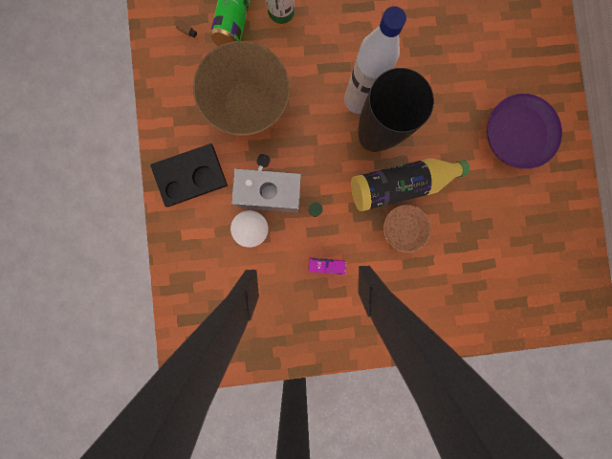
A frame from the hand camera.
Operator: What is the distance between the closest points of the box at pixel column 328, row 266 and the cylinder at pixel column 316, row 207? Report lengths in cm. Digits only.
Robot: 8
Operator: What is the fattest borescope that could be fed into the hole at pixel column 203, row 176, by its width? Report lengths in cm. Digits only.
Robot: 4
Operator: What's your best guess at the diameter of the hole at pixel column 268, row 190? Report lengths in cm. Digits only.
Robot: 3
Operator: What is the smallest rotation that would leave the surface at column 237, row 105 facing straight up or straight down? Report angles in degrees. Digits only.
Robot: 0
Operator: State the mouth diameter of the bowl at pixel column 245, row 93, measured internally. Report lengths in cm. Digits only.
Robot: 16
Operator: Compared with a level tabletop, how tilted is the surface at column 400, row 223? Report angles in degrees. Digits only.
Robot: 0
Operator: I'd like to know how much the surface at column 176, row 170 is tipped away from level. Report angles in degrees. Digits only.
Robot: 0
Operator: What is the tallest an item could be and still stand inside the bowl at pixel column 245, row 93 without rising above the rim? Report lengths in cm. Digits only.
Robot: 6
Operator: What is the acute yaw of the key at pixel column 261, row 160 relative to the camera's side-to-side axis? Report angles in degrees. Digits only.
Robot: 70
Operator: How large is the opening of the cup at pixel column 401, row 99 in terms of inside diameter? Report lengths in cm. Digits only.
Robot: 9
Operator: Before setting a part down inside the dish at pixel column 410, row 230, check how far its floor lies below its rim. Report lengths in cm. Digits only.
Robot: 2
